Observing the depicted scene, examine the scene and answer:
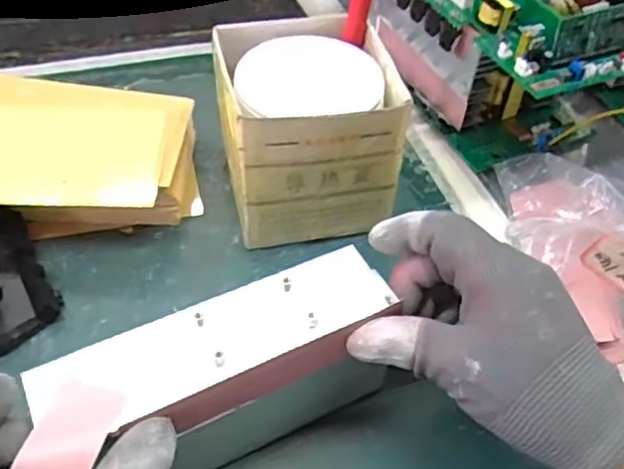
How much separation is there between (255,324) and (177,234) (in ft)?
0.532

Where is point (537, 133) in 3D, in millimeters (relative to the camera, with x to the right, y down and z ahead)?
(184, -82, 512)

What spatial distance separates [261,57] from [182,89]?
164 mm

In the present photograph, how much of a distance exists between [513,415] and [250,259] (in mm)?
216

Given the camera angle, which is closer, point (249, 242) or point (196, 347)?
point (196, 347)

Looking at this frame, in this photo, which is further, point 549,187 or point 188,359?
point 549,187

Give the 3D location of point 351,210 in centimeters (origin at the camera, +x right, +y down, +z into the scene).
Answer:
(2.6, -1.6, 42.3)

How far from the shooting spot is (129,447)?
0.823ft

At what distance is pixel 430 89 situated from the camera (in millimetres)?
525

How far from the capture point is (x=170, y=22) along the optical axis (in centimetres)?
62.7

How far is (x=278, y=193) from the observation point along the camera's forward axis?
396 millimetres

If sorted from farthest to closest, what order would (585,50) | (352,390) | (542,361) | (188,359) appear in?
(585,50) > (352,390) > (188,359) > (542,361)

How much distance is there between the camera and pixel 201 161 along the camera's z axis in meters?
0.491

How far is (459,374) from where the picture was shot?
273mm

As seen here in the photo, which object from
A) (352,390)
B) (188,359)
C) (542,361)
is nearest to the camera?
(542,361)

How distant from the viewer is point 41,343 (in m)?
0.377

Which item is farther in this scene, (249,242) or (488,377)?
(249,242)

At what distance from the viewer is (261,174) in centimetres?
38.1

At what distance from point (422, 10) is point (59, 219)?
1.047ft

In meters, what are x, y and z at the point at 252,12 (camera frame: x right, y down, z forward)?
(-0.063, -0.235, 0.662)

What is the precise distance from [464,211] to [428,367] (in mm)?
206

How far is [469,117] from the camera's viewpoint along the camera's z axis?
519mm

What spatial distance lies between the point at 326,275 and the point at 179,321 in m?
0.075
